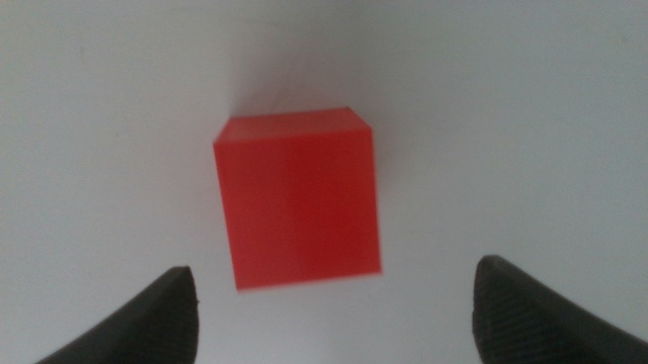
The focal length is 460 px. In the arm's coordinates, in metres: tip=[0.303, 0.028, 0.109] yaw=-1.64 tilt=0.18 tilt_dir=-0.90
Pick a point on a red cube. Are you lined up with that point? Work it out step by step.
Red cube: pixel (297, 199)
Where the gripper would land: (325, 261)
Offset right in the image: about -0.008 m
Offset up in the image: about 0.020 m
Image right, in the arm's axes = (cos(yaw), sin(yaw)) = (cos(-1.64), sin(-1.64)) = (-0.069, -0.998)
Image up, in the arm's axes = (-sin(yaw), cos(yaw)) = (0.998, -0.069)
Move = offset right * image right + offset up * image up = -0.008 * (-0.069, -0.998) + 0.020 * (0.998, -0.069) = (0.021, 0.007) m
New position = tip + move = (0.303, 0.028) + (0.021, 0.007) = (0.324, 0.035) m
Distance to move = sqrt(0.021^2 + 0.007^2) = 0.022 m
Lined up (within 0.02 m)? 0.022 >= 0.02, so no
